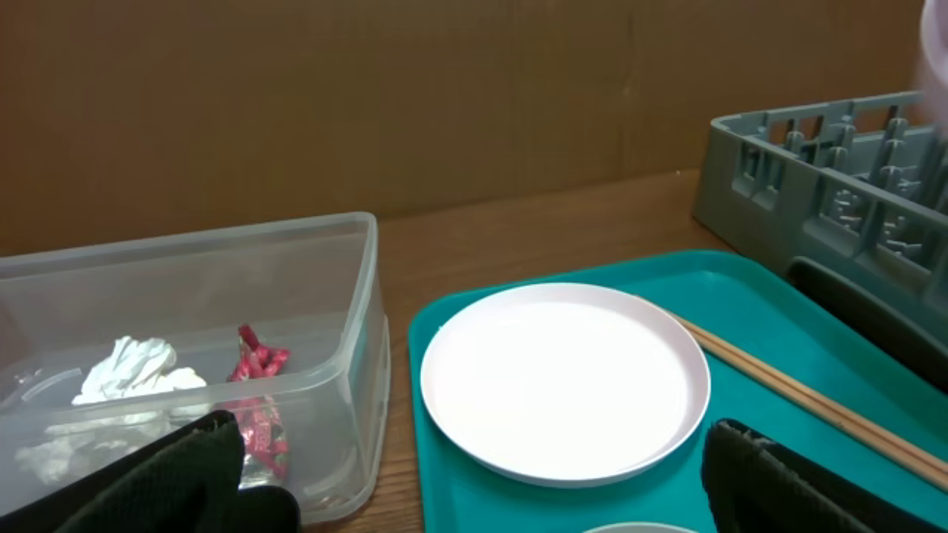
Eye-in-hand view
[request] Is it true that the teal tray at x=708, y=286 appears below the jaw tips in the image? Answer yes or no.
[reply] no
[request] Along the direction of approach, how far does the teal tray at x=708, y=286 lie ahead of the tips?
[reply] about 30 cm
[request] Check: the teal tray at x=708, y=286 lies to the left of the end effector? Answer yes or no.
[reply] no
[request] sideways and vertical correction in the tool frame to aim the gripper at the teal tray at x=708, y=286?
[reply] 20 cm right; 13 cm down
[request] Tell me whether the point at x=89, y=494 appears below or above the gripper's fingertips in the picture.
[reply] below
